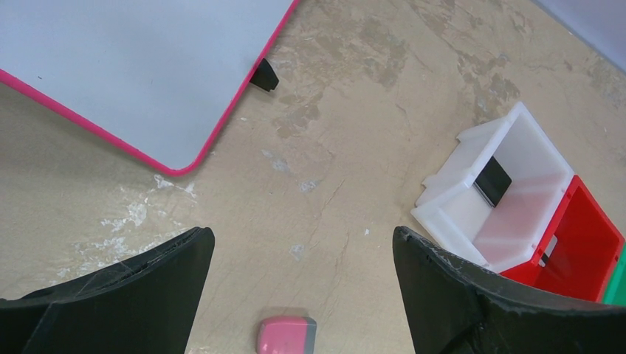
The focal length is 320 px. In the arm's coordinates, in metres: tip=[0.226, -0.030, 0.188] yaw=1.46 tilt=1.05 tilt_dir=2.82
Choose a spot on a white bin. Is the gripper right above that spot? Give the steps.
White bin: at (492, 235)
Spot straight below the gripper: (244, 235)
Offset right in the image ≈ 0.307 m
Offset up in the image ≈ 0.003 m
Image right, in the arm's axes = (cos(yaw), sin(yaw)) = (cos(1.46), sin(1.46)) = (0.111, 0.994)
Image up, in the arm's axes = (-sin(yaw), cos(yaw)) = (-0.994, 0.111)
Move = offset right × image right + offset up × image up = 0.307 × (0.111, 0.994) + 0.003 × (-0.994, 0.111) = (0.031, 0.305) m
Goal = tip + move = (0.226, -0.030) + (0.031, 0.305) = (0.257, 0.275) m
Length of the move = √(0.031² + 0.305²) = 0.307 m
Lined up (within 0.02 m)? 0.307 ≥ 0.02, so no
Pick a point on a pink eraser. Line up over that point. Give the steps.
Pink eraser: at (286, 332)
Spot straight below the gripper: (244, 235)
Offset right in the image ≈ 0.040 m
Offset up in the image ≈ -0.088 m
Image right, in the arm's axes = (cos(yaw), sin(yaw)) = (cos(1.46), sin(1.46)) = (0.111, 0.994)
Image up, in the arm's axes = (-sin(yaw), cos(yaw)) = (-0.994, 0.111)
Move = offset right × image right + offset up × image up = 0.040 × (0.111, 0.994) + (-0.088) × (-0.994, 0.111) = (0.092, 0.030) m
Goal = tip + move = (0.226, -0.030) + (0.092, 0.030) = (0.318, 0.000) m
Length of the move = √(0.092² + 0.030²) = 0.097 m
Lined up already (within 0.02 m)? 0.097 ≥ 0.02, so no
